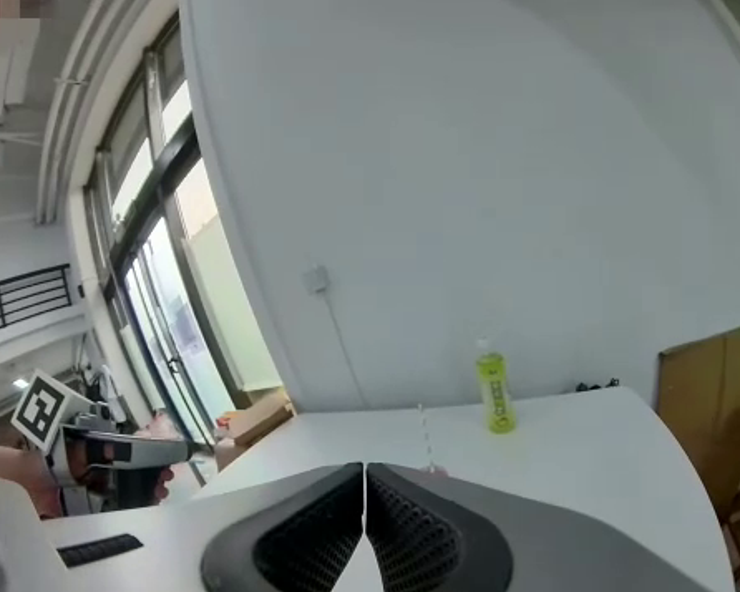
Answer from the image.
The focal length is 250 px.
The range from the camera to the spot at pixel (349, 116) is 76.9 centimetres.
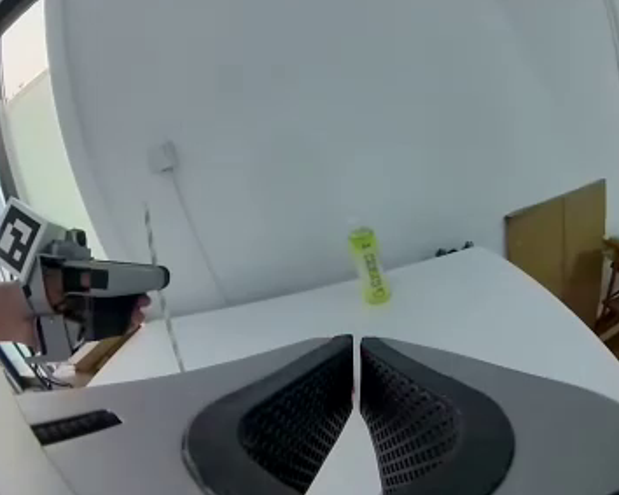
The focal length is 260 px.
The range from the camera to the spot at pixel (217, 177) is 78.1 centimetres.
